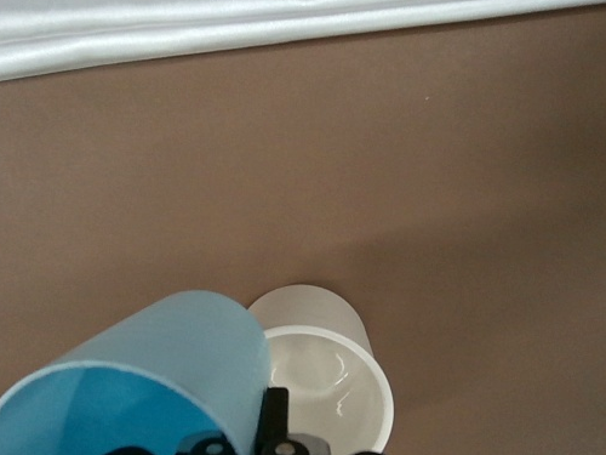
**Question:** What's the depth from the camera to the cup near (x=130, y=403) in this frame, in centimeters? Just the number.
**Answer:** 17.5

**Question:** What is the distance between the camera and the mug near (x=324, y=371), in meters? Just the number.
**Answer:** 0.303

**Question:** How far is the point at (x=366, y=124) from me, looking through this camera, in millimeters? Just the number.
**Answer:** 286

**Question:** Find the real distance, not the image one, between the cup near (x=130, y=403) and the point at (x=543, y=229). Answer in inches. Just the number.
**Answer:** 10.1

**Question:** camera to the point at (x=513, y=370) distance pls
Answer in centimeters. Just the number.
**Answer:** 31.1

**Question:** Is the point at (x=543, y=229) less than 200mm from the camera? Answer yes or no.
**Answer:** No.

